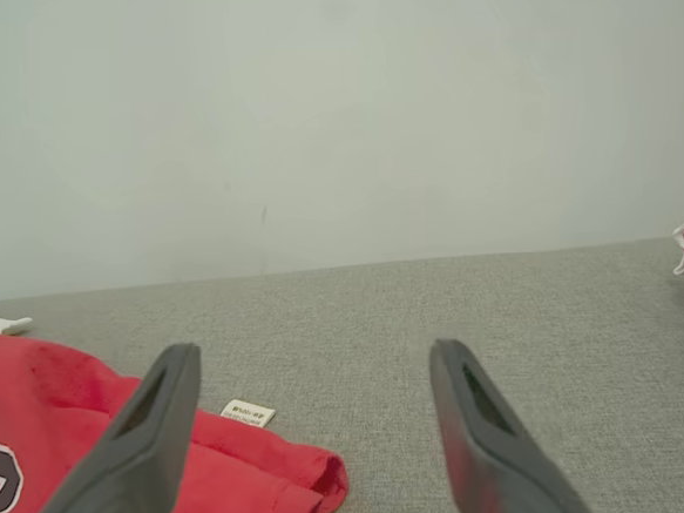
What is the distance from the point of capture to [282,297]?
408 millimetres

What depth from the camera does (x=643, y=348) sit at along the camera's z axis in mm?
295

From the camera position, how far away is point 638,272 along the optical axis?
1.248 ft

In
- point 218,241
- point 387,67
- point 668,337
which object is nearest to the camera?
point 668,337

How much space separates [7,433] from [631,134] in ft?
1.85

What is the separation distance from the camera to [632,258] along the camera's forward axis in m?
0.41

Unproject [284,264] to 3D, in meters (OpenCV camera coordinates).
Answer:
(-0.065, 0.010, 0.646)

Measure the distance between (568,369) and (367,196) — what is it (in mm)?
357

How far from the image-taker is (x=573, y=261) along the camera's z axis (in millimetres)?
411

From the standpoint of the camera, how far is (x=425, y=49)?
21.97 inches

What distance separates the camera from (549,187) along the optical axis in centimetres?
58.6

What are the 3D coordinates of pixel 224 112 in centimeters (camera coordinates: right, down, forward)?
(-11.8, -14.2, 59.6)

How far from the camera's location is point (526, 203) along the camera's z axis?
1.951 ft

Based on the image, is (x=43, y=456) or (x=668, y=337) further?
(x=668, y=337)

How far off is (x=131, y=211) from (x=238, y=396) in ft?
1.34

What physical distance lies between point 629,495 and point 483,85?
434 mm

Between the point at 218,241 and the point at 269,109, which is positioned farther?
the point at 218,241

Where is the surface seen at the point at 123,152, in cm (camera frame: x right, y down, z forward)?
(-23.1, -10.8, 62.1)

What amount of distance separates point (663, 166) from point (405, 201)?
249 millimetres

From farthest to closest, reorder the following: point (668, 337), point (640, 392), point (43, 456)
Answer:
point (668, 337) > point (640, 392) > point (43, 456)

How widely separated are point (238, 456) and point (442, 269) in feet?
0.80

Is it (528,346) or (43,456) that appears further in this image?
(528,346)

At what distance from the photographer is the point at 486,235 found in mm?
610
